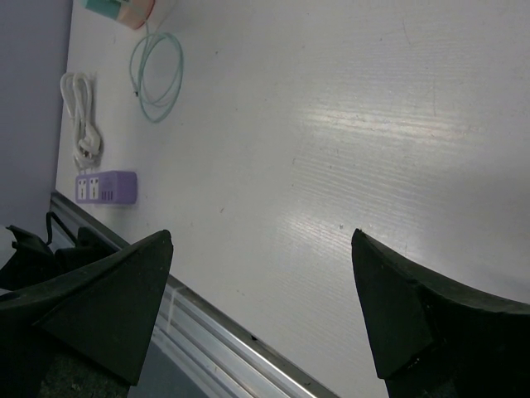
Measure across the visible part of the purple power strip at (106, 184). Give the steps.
True size ≈ 4.7 cm
Edges: (106, 172), (106, 203)
Size in the image = 203 - 172 = 31 px
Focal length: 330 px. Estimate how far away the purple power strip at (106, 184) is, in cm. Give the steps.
Distance = focal length · true size / size in the image = 330 · 4.7 / 31 = 50.0 cm
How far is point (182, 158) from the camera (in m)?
0.411
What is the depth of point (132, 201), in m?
0.485
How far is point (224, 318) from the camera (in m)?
0.358
